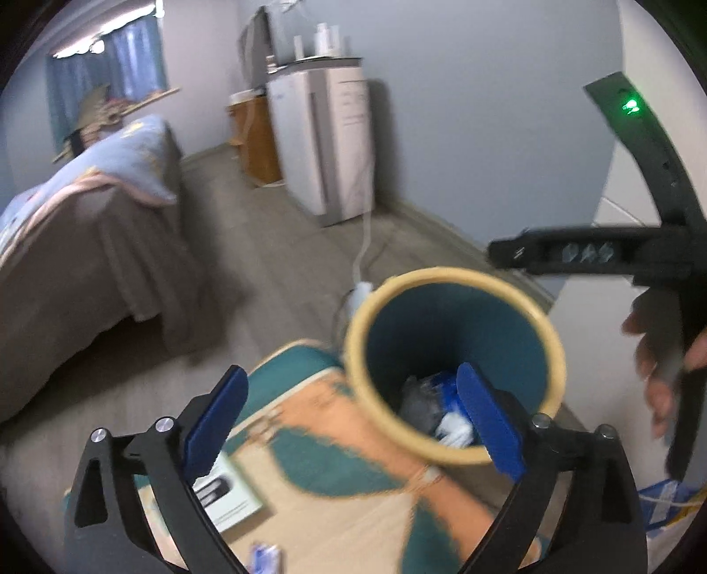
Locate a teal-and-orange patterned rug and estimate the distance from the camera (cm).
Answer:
(309, 455), 22.6 cm

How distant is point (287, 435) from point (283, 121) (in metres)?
0.980

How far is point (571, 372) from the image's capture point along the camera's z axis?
0.386 m

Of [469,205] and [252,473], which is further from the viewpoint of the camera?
[469,205]

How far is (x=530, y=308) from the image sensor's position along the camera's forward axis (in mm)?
302

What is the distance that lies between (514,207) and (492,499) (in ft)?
2.066

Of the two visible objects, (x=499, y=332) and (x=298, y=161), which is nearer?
(x=499, y=332)

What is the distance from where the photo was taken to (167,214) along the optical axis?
26.37 inches

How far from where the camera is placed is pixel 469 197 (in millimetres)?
666

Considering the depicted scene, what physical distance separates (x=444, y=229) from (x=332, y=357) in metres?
0.622

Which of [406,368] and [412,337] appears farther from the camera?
[406,368]

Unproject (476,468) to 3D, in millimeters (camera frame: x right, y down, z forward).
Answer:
(219, 316, 375)

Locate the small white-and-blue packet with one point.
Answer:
[265, 557]

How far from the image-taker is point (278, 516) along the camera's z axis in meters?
0.183

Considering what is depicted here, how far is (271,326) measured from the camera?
25.72 inches

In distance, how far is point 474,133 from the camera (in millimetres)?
545

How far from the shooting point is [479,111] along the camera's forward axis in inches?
19.45

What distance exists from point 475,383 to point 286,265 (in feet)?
2.567

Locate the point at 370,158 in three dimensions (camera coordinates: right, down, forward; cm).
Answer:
(5.9, -46.8, 87.8)
